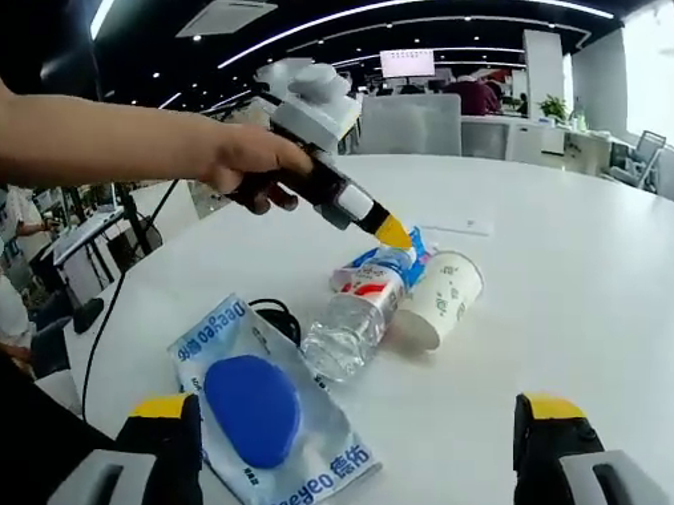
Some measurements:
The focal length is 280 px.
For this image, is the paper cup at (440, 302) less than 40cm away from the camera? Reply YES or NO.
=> YES
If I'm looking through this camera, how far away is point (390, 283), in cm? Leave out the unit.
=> 27.0
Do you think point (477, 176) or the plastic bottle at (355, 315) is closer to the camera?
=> plastic bottle at (355, 315)
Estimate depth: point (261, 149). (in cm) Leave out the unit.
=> 21.6
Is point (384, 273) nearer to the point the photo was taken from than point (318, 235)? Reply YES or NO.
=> YES
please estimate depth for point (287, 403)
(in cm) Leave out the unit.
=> 21.3
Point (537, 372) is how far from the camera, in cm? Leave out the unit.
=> 20.1
